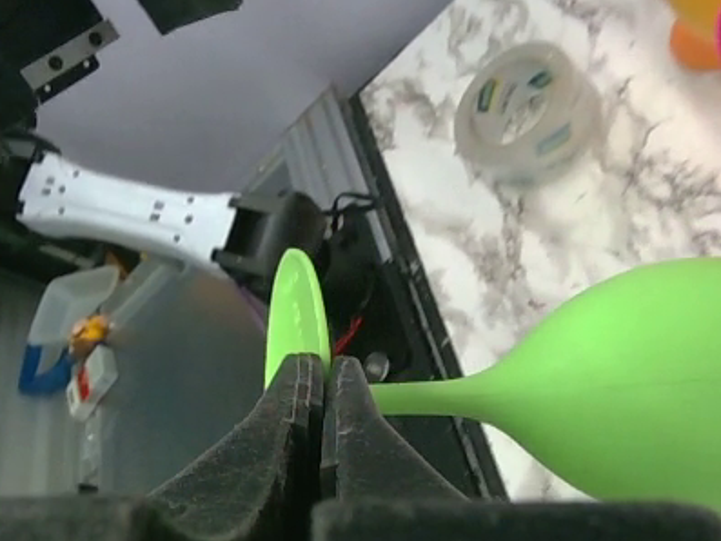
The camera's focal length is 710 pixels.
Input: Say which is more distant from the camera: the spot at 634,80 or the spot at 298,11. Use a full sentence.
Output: In terms of distance to the camera, between the spot at 634,80 and the spot at 298,11 the larger belongs to the spot at 298,11.
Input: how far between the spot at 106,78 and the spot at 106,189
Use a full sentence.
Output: Going straight from the spot at 106,78 to the spot at 106,189 covers 24.4 cm.
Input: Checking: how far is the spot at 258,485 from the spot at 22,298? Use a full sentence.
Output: Going straight from the spot at 258,485 to the spot at 22,298 covers 332.8 cm.
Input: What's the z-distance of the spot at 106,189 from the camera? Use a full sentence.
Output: The z-distance from the camera to the spot at 106,189 is 58.1 cm.
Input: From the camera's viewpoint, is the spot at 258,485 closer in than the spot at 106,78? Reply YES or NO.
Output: YES
